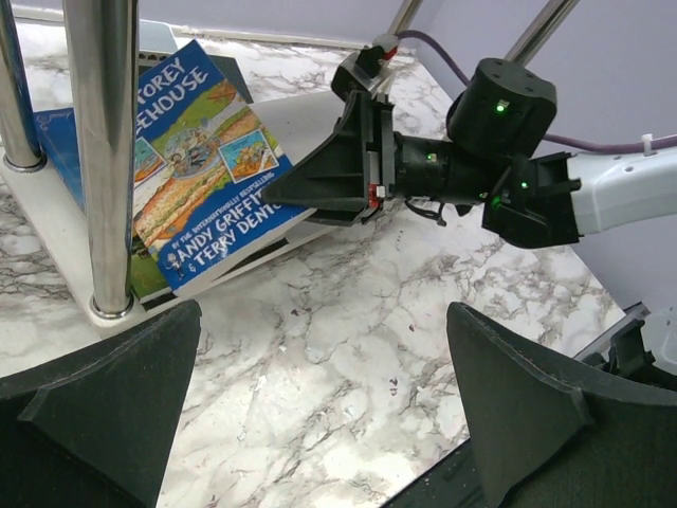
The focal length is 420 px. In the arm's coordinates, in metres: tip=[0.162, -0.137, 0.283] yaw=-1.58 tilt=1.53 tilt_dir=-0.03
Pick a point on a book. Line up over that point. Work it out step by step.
Book: at (207, 156)
Going straight down, the gripper lands at: (208, 460)
Error right in the image ~ -0.061 m
Error up in the image ~ 0.191 m
Image right, in the arm's axes = (cos(yaw), sin(yaw)) = (cos(-1.58), sin(-1.58)) = (-0.009, -1.000)
Image up, in the arm's axes = (-sin(yaw), cos(yaw)) = (1.000, -0.009)
Move = error right * image right + error up * image up = -0.061 * (-0.009, -1.000) + 0.191 * (1.000, -0.009) = (0.192, 0.059) m
Target = tip + move = (0.162, -0.137) + (0.192, 0.059) = (0.354, -0.078) m
Distance to move = sqrt(0.192**2 + 0.059**2) = 0.201 m
Lined up before moving (within 0.02 m)? 0.201 >= 0.02, so no
